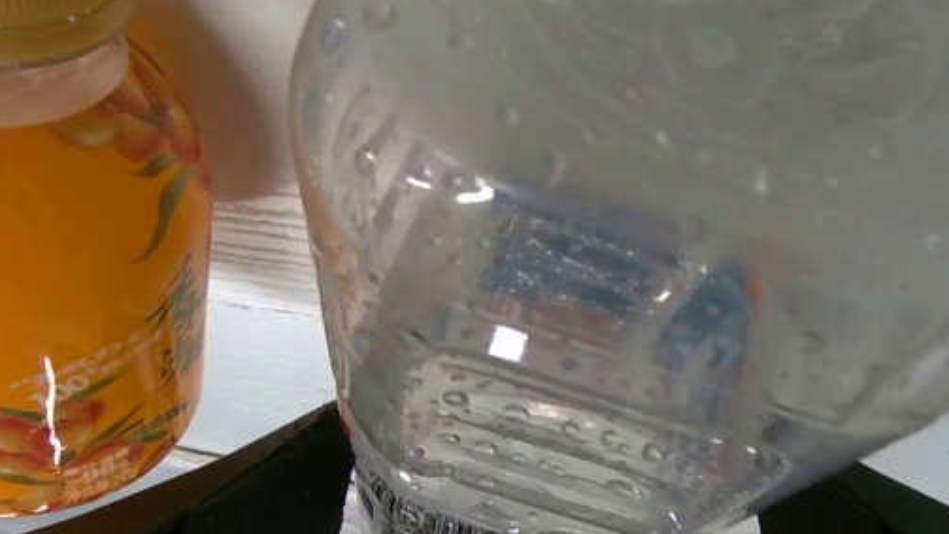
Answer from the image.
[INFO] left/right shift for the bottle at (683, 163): 0.021 m right
